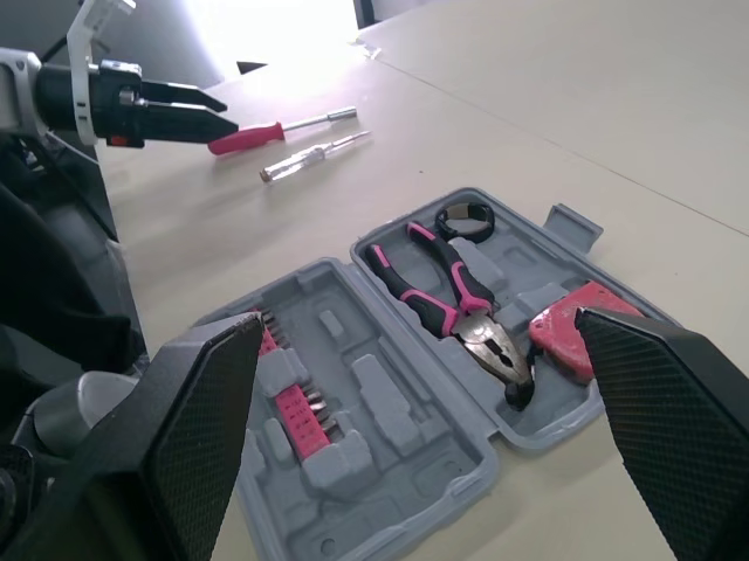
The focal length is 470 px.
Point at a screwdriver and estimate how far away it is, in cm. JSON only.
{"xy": [253, 137], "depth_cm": 52.4}
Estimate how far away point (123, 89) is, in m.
0.367
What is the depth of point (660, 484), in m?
0.075
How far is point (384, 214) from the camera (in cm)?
40.7
